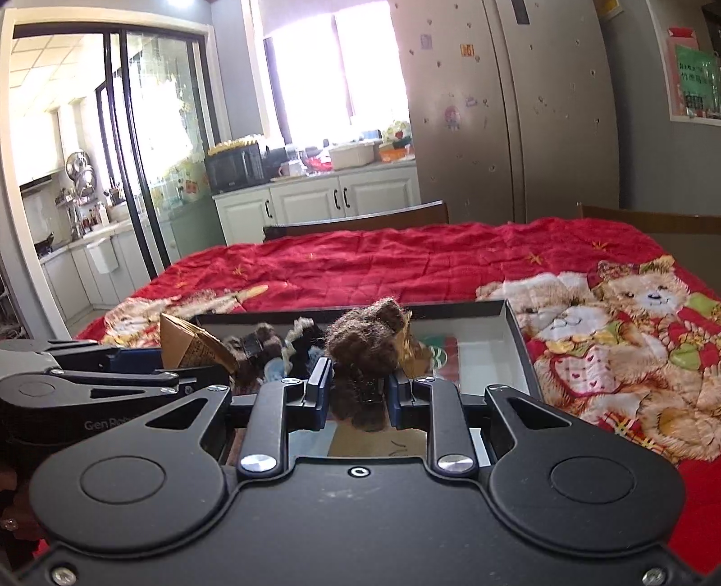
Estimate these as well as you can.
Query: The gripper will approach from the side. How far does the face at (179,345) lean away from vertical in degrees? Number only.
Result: 44
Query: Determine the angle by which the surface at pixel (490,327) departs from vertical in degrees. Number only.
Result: 37
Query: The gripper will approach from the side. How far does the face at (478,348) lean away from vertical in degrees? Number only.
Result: 86
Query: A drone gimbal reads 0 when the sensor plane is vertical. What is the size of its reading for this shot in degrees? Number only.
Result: 27
